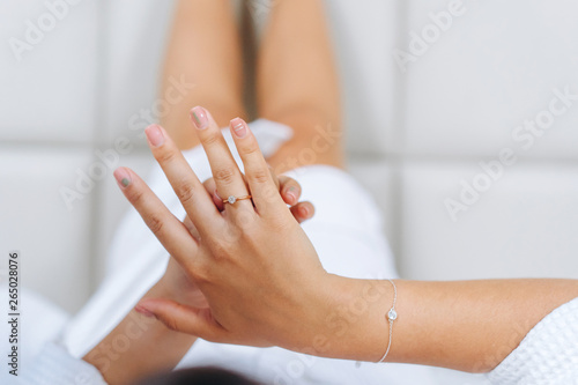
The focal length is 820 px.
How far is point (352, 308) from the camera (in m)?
0.576
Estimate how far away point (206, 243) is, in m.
0.553
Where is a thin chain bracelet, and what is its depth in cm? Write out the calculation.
Position in the image: (391, 319)
Edge pixels: (383, 361), (394, 283)
Size in pixels = √((394 - 383)² + (361 - 283)²) = 79 px
True size ≈ 5.6 cm
Distance from the camera = focal length × true size / size in pixels = 820 × 5.6 / 79 = 58.1 cm
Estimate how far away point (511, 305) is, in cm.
58.9
